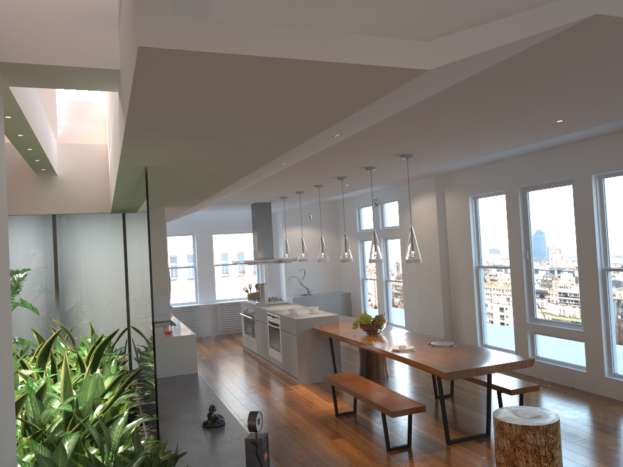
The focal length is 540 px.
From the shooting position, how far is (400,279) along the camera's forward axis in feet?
31.9

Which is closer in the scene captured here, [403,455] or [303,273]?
[403,455]

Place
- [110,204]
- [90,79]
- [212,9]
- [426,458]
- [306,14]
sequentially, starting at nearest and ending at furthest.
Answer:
[212,9] → [306,14] → [90,79] → [426,458] → [110,204]

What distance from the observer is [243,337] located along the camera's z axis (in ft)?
31.0

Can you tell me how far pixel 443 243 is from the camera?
26.8 ft

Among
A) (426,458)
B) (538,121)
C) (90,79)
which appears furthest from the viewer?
(426,458)

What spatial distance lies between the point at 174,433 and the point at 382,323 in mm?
2697

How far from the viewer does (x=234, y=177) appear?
13.0 ft

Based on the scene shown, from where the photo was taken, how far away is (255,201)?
8.79 meters

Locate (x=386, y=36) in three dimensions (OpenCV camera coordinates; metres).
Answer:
(0.25, -0.66, 1.80)

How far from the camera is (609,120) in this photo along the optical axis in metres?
3.89

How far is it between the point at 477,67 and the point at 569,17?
42 centimetres

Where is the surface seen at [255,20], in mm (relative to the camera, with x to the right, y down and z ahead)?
(-169, -646, 1640)

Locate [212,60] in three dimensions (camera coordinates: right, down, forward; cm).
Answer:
(-28, -49, 151)

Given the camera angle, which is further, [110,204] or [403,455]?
[110,204]

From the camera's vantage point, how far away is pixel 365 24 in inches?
69.9

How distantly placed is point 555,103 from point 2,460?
11.3 feet

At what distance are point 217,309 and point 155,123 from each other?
9378 mm

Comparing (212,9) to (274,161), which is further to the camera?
(274,161)

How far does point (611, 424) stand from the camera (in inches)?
191

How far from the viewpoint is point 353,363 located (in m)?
7.86

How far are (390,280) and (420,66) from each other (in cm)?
843

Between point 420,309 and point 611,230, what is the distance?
11.8 ft
